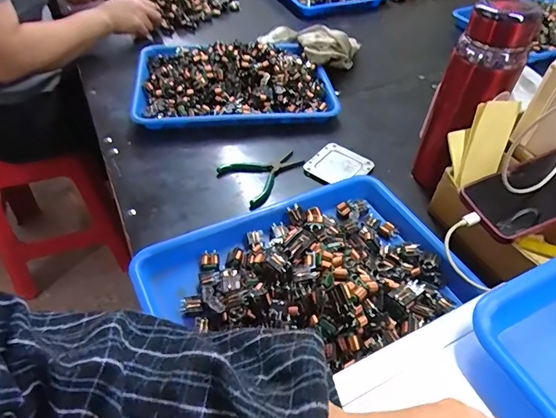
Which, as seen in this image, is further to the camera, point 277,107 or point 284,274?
point 277,107

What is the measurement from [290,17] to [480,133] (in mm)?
687

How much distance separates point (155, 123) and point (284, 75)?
225 mm

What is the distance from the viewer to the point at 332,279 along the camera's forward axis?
38.1cm

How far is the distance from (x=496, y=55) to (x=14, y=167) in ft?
3.19

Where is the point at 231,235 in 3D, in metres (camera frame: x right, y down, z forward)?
(-0.055, 0.031, 0.488)

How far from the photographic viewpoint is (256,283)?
417 millimetres

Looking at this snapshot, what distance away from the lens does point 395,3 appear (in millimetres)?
1085

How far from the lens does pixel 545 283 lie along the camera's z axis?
29.3cm

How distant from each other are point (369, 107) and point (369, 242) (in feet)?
1.02

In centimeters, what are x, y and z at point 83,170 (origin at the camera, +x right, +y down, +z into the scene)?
(-48.7, -9.5, 103.9)

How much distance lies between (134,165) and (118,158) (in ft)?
0.12

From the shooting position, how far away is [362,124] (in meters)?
0.69

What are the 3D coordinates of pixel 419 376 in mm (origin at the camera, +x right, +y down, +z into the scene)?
(91, 108, 266)

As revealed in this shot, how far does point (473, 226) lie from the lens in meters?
0.45

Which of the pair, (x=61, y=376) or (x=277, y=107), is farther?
(x=277, y=107)

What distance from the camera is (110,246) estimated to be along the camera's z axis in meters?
1.31

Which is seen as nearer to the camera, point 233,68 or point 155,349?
point 155,349

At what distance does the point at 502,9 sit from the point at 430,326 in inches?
14.60

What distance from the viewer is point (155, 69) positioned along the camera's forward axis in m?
0.74

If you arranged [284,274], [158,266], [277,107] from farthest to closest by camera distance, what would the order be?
[277,107], [158,266], [284,274]

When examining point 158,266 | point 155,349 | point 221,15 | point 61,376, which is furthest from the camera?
point 221,15

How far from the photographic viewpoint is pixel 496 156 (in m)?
0.52
